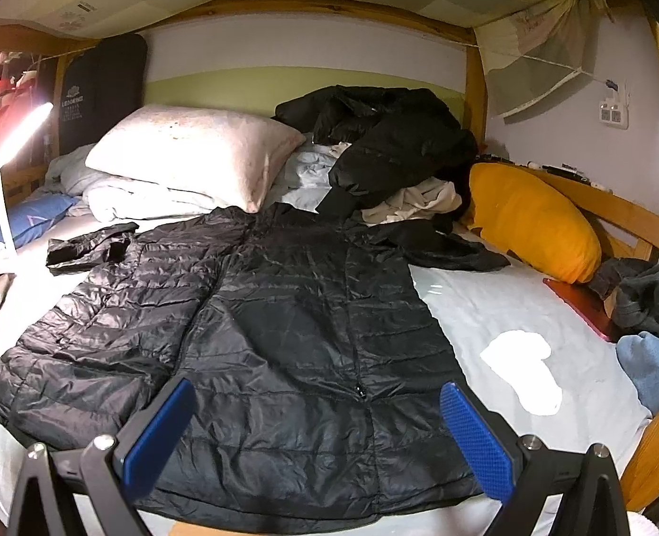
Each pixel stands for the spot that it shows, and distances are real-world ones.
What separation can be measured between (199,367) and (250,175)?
64.1cm

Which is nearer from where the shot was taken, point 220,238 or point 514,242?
point 220,238

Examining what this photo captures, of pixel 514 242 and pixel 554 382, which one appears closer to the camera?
pixel 554 382

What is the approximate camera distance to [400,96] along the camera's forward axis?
941 millimetres

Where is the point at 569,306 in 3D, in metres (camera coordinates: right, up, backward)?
(0.460, -0.059, -0.412)

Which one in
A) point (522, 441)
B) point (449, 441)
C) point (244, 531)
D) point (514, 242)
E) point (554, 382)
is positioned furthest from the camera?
point (514, 242)

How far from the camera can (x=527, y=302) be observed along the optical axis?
16.15 inches

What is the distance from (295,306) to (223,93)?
3.648 ft

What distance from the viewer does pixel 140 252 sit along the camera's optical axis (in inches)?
18.60

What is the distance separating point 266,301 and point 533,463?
1.033 ft

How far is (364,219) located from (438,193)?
0.262 meters

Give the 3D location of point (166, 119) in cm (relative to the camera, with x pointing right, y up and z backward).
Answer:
(-51.3, 49.1, -74.3)

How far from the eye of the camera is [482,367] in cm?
26.5

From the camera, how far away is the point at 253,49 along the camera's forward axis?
957 mm

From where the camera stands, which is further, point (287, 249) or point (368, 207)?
point (368, 207)

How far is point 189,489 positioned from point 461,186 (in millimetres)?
1034

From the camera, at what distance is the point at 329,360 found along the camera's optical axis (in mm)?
260

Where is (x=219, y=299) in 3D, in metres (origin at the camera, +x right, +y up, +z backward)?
(-0.135, -0.036, -0.338)

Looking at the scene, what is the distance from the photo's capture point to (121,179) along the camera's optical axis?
75.3 centimetres

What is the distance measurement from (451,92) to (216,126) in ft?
3.455

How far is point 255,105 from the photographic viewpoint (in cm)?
104.5

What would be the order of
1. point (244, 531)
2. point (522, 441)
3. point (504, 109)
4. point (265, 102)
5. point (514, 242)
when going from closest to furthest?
point (522, 441), point (244, 531), point (514, 242), point (504, 109), point (265, 102)

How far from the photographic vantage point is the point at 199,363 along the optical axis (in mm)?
243
